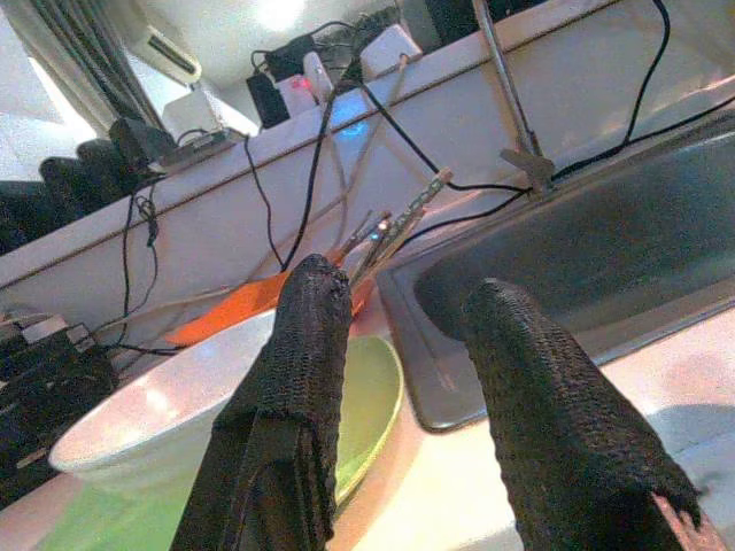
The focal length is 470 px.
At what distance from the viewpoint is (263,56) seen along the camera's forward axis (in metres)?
0.679

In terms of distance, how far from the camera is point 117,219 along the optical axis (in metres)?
0.644

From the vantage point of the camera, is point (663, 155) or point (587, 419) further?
point (663, 155)

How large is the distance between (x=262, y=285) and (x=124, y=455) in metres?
0.398

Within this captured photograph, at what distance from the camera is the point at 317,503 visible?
0.211 ft

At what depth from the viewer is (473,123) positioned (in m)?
0.648

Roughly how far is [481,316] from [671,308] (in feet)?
0.658

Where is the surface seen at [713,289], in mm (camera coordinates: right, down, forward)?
(175, 5, 236)

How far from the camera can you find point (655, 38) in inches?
25.32

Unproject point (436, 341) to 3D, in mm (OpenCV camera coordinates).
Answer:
(47, 45, 336)

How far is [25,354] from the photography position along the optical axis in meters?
0.595

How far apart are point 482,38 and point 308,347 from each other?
2.144ft

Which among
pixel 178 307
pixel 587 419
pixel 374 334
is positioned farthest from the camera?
pixel 178 307

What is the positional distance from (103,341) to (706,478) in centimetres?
73.4

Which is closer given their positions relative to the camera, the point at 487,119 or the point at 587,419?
the point at 587,419

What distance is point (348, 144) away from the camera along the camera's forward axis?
63.9 cm

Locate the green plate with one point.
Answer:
(368, 392)

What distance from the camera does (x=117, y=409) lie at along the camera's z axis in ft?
0.915
